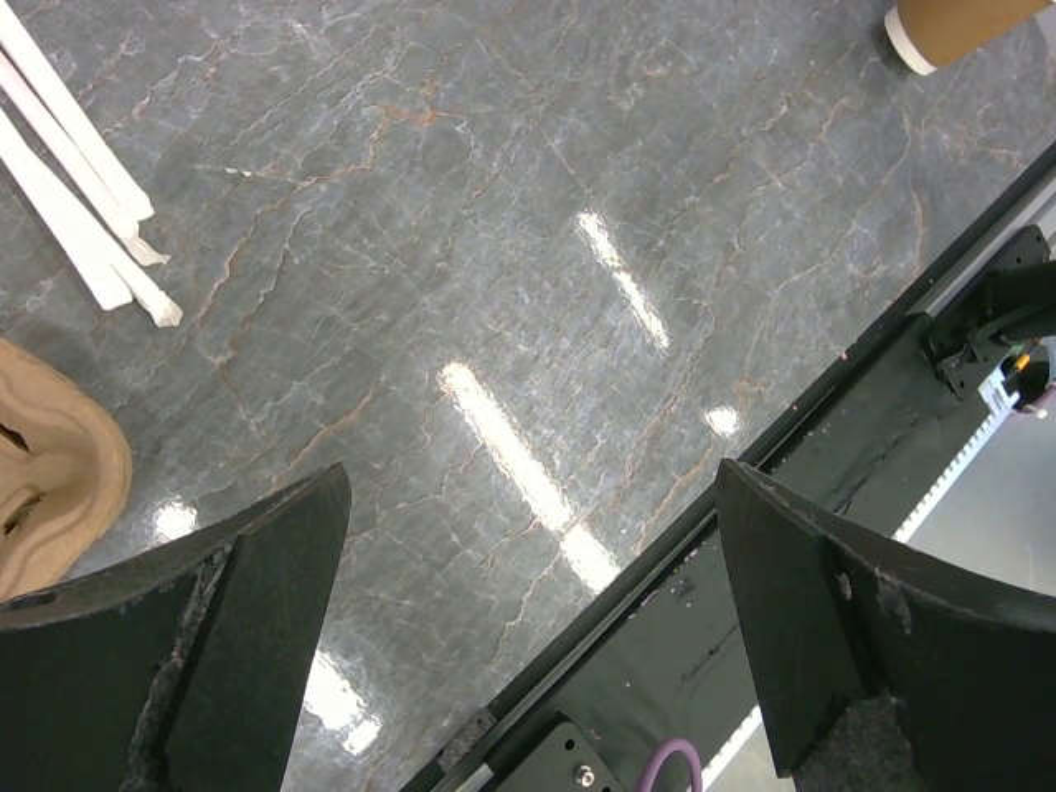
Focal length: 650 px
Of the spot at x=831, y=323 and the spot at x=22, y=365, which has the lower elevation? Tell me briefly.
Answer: It's the spot at x=831, y=323.
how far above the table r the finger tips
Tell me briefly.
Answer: I'd estimate 225 mm.
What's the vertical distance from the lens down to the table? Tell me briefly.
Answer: The camera is at 364 mm.
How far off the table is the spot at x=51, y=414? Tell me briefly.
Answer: It's 59 mm up.
